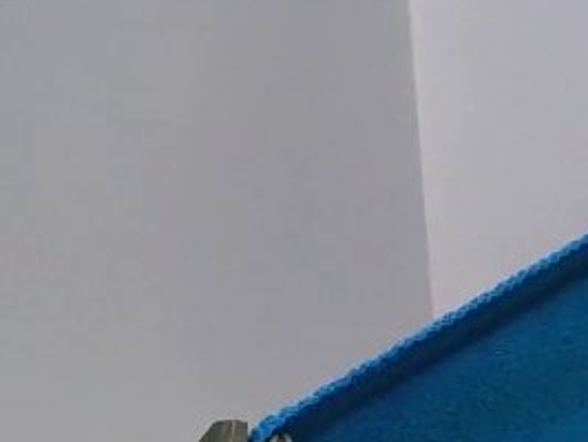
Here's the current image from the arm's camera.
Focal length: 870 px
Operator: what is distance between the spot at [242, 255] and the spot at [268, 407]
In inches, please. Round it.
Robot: approx 8 inches
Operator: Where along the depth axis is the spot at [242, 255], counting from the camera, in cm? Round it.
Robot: Around 90 centimeters.
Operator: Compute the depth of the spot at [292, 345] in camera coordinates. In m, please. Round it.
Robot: About 0.98 meters.
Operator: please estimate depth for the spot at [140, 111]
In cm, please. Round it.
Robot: Maybe 78 centimeters.
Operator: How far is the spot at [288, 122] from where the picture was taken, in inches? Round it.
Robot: About 36 inches.
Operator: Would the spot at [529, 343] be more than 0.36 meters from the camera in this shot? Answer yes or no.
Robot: No.
